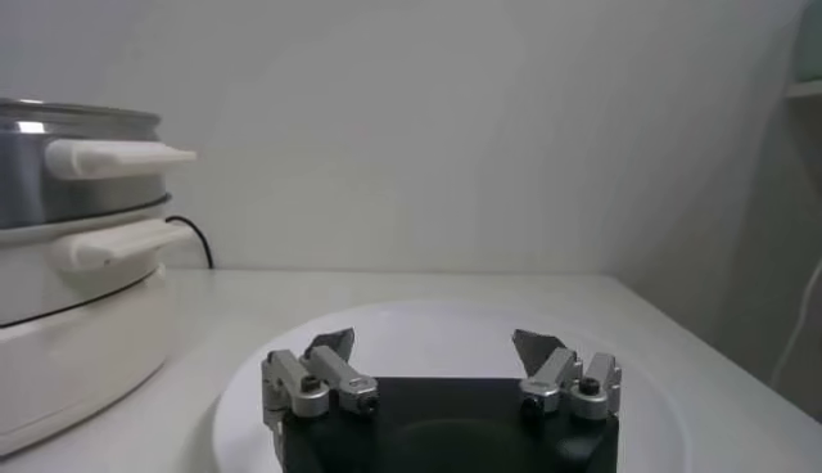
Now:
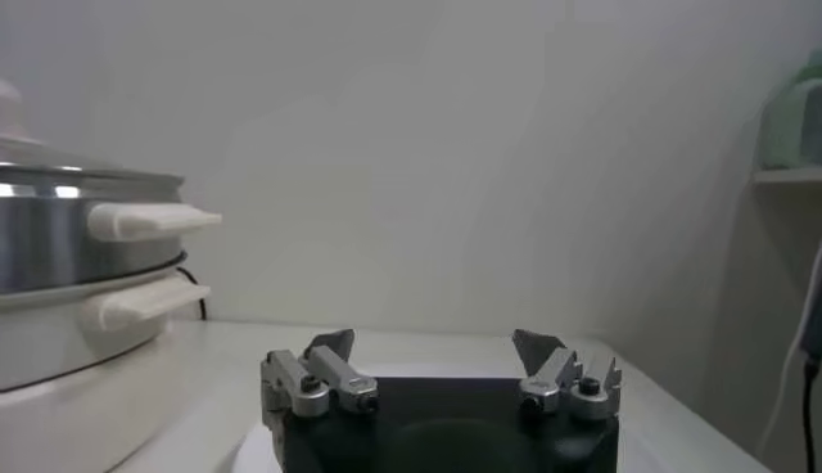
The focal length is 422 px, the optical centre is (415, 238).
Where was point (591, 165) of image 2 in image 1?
[602, 88]
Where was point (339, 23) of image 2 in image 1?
out of view
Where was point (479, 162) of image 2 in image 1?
[480, 92]
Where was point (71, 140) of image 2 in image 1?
[60, 92]
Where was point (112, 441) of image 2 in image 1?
[107, 378]
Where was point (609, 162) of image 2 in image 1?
[622, 84]
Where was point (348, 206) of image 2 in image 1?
[345, 146]
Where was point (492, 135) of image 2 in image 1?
[493, 61]
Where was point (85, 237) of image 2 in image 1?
[45, 174]
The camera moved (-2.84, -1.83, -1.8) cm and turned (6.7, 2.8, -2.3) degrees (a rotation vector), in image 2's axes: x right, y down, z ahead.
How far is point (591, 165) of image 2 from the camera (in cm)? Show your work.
Same point in image 1: (602, 88)
Lens distortion: small
Corrected for the turn = (602, 88) rotated by (-6.7, -2.8, 2.3) degrees = (577, 151)
Shift in x = 577 − 591 = -14 px
Pixels from centre = 577 − 415 = 162 px
Depth = (focal length × move right − pixels from centre × move ahead) / shift = (422 × (-2.84) − 162 × (-1.8)) / (-14) = (-1198.48 − (-291.6)) / (-14) = -906.88 / (-14) = 64.8 cm
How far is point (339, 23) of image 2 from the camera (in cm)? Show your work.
Same point in image 1: out of view, so can't triangulate
Depth ≈ 61.8 cm
